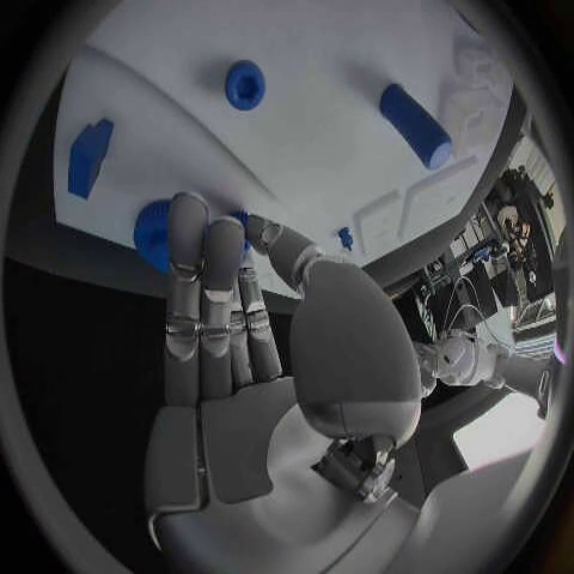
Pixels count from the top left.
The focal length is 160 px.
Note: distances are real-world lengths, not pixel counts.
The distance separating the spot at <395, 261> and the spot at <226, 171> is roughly 41cm.
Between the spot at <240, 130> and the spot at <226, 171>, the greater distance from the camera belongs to the spot at <226, 171>.
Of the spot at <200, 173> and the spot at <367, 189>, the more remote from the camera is the spot at <367, 189>.
